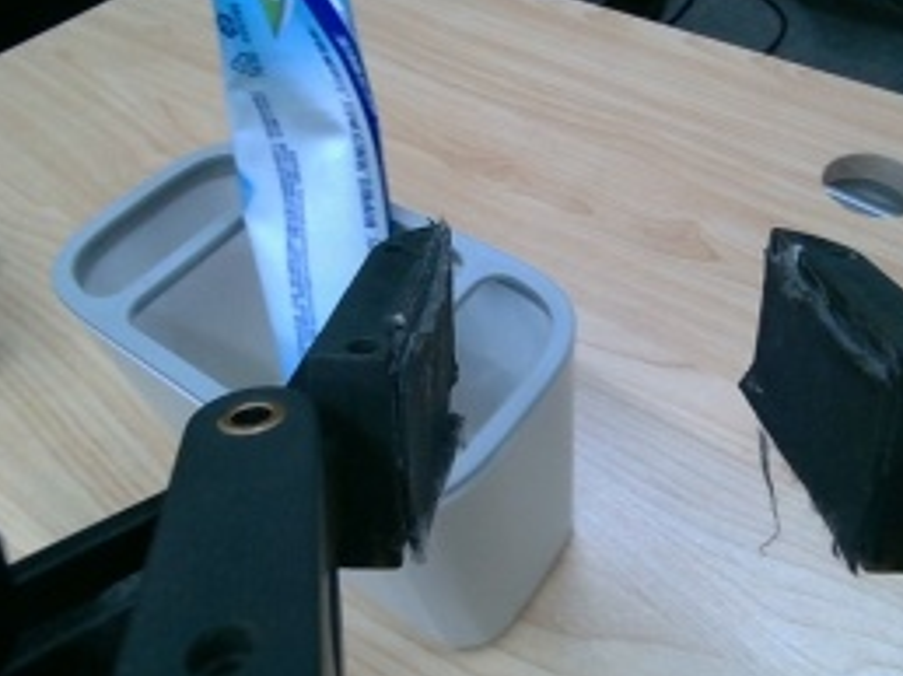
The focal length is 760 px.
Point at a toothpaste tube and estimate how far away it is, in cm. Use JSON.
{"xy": [302, 110], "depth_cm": 19.8}
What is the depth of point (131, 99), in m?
0.47
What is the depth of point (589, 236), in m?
0.37
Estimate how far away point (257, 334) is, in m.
0.25
